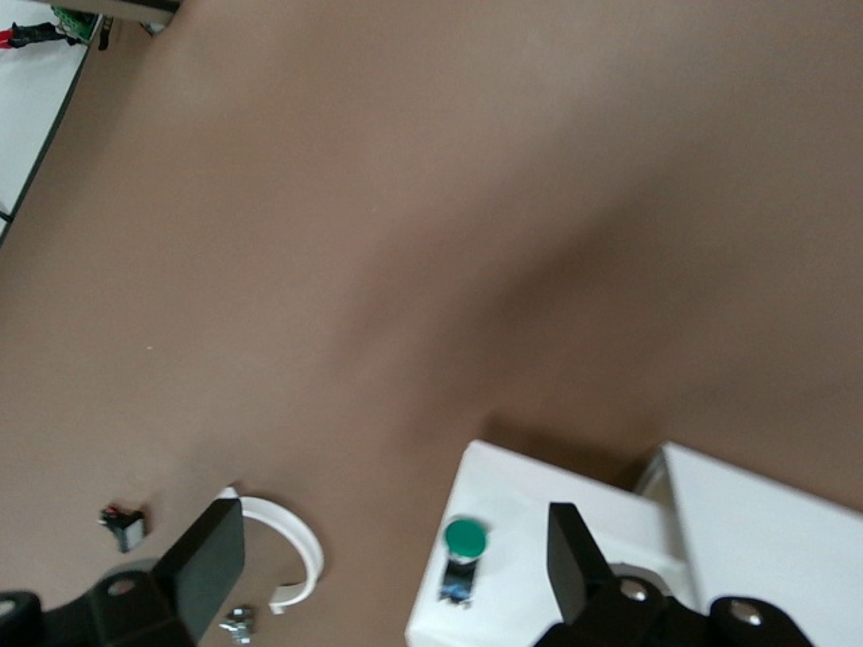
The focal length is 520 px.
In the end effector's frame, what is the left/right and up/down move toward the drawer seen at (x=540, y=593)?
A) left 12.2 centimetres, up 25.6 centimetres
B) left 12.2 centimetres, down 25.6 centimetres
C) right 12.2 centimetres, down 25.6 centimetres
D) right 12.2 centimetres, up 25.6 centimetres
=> C
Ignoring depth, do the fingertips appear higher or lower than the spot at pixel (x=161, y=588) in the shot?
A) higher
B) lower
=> A
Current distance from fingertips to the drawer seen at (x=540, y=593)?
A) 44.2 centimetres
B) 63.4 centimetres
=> A
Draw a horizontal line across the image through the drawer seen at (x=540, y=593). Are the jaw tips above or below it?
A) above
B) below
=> A
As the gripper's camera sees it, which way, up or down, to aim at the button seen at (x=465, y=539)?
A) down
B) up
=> A
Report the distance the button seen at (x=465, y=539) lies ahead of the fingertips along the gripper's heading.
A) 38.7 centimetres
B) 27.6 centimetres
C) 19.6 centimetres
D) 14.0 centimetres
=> B
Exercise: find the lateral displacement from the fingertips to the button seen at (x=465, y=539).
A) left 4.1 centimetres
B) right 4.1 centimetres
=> B
